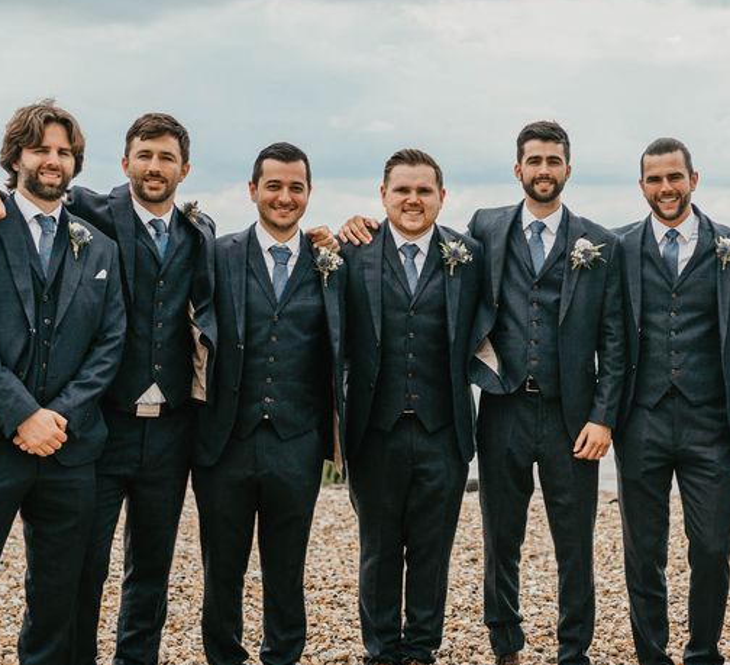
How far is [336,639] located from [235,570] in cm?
194

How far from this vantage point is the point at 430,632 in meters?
6.36

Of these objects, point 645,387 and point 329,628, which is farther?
point 329,628

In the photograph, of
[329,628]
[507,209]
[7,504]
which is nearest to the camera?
[7,504]

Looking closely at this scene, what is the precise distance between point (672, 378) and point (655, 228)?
33.9 inches

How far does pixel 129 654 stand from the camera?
5974 mm

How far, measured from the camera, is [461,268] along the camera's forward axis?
20.3 ft

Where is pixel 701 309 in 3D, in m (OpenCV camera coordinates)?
(1.85, -0.13, 6.18)

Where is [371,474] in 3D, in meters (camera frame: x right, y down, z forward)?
(0.04, 0.78, 6.19)

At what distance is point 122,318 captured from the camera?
18.3ft

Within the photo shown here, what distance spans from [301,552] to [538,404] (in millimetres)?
1503

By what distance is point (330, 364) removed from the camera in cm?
599

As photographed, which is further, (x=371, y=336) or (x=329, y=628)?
(x=329, y=628)

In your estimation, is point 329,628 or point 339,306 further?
point 329,628

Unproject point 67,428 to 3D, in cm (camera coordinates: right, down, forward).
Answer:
(-141, 45, 537)

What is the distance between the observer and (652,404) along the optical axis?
6.20 m

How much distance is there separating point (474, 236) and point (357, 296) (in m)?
0.84

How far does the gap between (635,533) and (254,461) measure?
86.9 inches

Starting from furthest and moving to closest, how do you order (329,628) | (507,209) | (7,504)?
(329,628)
(507,209)
(7,504)

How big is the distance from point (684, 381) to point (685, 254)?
2.36ft

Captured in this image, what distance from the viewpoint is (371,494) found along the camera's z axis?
623 cm

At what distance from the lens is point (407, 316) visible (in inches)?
240

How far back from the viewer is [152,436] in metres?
5.73
